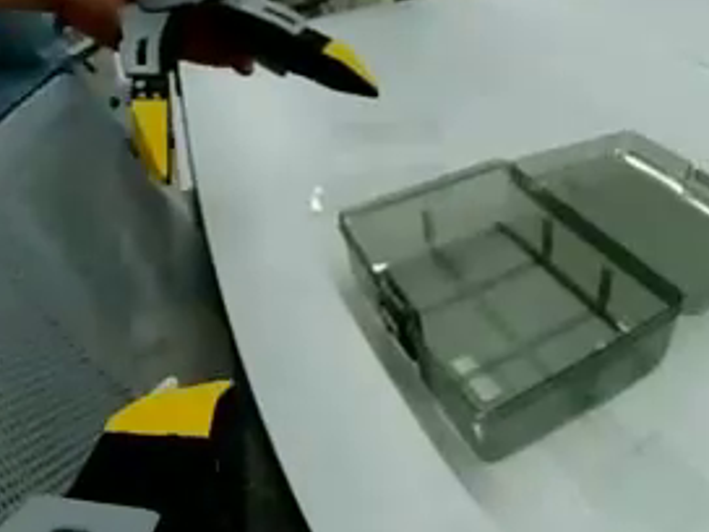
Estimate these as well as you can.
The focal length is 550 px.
[request] Next, the distance between the spot at [520, 332] and the spot at [551, 348]. Measure in millimetres.
[reply] 20
[request] Estimate depth: the spot at [673, 103]. Measure in millimetres.
[reply] 453
[request] Work out how far the spot at [144, 517] is from the camera's viewpoint. Measure in millimetres.
[reply] 83
[request] The spot at [520, 332] — depth? Measure in millimetres.
[reply] 284
